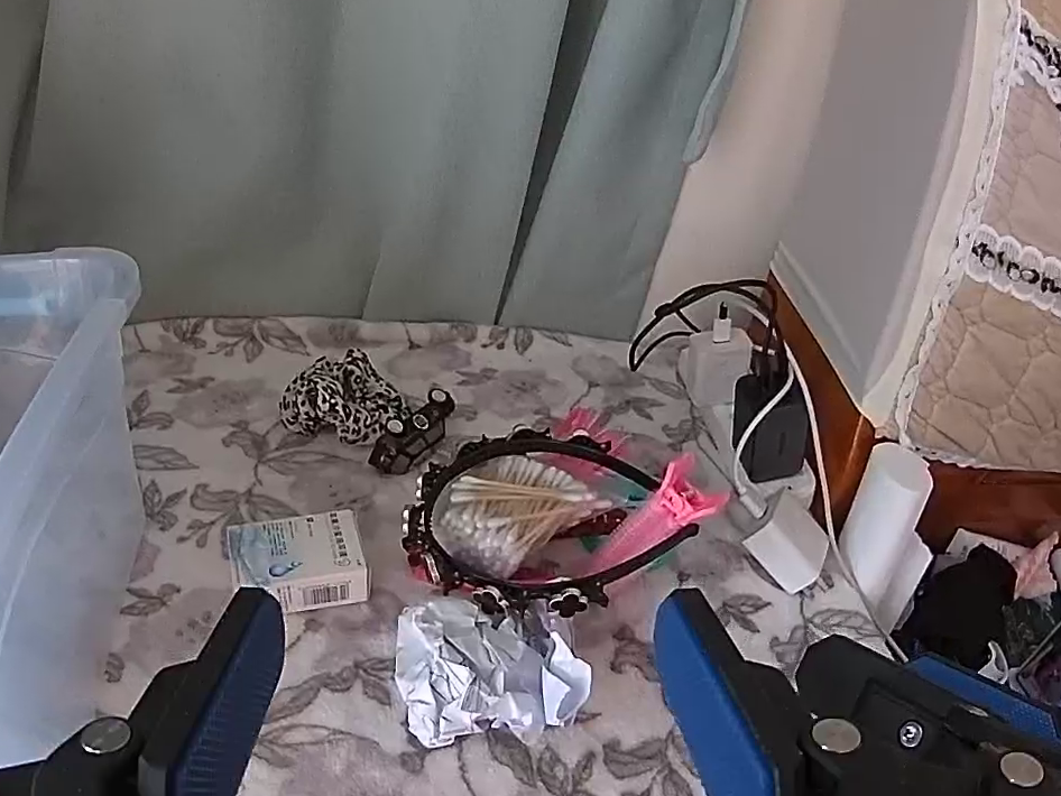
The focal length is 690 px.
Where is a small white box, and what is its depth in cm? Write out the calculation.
Location: (301, 561)
Edges: (232, 574), (364, 555)
Span in pixels = √((364 − 232)² + (574 − 555)²) = 133 px
Real span ≈ 7.0 cm
Distance = focal length × real span ÷ span in pixels = 690 × 7.0 ÷ 133 = 36.3 cm
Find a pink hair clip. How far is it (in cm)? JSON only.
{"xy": [665, 510], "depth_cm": 33.1}
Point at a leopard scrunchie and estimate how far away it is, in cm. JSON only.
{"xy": [340, 387], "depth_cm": 43.5}
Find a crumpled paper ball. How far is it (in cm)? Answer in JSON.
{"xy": [486, 673], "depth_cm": 27.7}
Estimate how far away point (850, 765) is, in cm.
6.7
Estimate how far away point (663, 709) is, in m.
0.323
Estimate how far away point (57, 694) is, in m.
0.239
